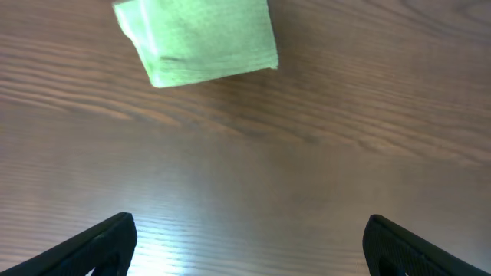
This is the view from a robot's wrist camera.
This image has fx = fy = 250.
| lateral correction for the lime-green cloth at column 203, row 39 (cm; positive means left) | 5.1 |
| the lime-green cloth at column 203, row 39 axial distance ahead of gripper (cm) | 24.0 |
